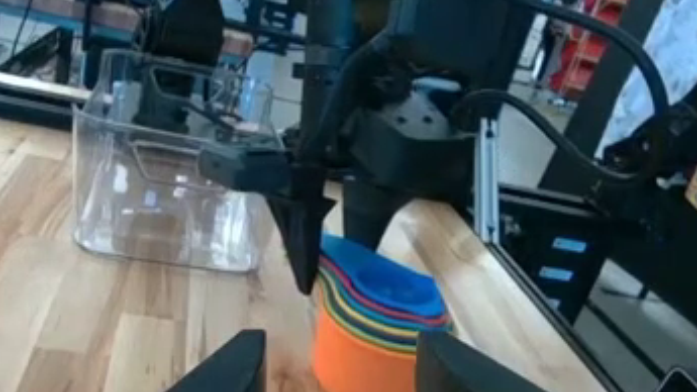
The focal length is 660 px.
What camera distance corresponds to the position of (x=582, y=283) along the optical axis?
906 mm

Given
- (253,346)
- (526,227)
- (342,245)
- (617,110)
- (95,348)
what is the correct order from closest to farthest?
(253,346) < (95,348) < (342,245) < (526,227) < (617,110)

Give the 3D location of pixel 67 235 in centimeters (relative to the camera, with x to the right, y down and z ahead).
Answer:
(-22.0, 3.0, 49.2)

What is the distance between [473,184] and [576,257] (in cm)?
19.4

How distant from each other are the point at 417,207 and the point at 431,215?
0.024 metres

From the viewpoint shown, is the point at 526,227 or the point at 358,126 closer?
the point at 358,126

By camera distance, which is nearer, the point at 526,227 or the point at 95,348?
the point at 95,348

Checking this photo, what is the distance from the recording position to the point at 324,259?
0.417 metres

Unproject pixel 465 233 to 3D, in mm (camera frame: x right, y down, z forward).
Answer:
(130, 43, 751)

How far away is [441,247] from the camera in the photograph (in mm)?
689

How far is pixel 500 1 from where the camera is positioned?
1.122 ft

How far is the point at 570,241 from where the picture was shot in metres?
0.885

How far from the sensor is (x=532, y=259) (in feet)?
2.895

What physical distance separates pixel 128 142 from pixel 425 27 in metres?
0.239

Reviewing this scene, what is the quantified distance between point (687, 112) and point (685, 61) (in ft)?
6.735

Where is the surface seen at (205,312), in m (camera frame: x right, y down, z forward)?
(-0.101, 0.081, 0.446)

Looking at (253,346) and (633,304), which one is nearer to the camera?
(253,346)

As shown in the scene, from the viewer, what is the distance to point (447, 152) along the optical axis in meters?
0.372

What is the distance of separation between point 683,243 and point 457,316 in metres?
3.001

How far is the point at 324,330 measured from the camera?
398 millimetres

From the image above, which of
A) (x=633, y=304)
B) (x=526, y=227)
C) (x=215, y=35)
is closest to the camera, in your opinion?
(x=215, y=35)

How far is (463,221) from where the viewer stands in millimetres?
788

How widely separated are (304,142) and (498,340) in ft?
0.820
